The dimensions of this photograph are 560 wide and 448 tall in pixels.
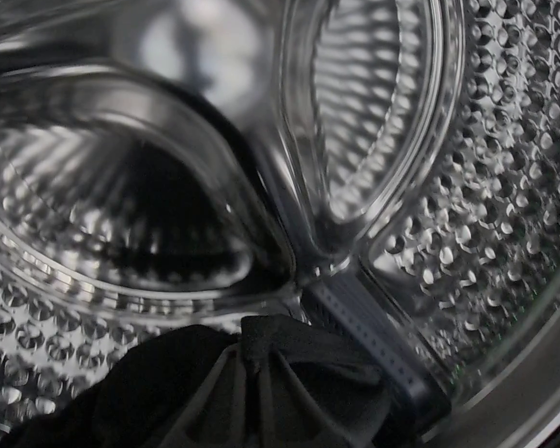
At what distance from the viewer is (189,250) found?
9.26 inches

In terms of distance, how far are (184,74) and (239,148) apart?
0.065 meters

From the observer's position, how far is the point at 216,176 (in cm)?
18.5

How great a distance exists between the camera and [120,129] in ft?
0.477

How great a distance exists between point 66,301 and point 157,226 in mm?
118

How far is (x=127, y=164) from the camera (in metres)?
0.166

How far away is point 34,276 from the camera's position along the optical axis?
15.8 cm

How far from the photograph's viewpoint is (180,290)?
24.2cm

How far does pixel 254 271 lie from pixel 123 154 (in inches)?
6.76

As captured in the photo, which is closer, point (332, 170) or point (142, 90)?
point (142, 90)

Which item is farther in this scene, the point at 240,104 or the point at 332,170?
the point at 332,170

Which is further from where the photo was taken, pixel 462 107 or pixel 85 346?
pixel 462 107

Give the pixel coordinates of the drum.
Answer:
(518, 134)

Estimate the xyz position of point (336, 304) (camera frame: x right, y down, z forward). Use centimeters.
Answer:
(5.2, 7.3, 22.4)

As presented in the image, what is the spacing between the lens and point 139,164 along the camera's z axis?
0.168m

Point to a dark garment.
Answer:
[131,413]

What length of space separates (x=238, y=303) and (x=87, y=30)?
0.897ft

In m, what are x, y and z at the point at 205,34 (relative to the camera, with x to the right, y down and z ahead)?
(-0.043, -0.116, 0.124)

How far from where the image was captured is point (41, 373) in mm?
123
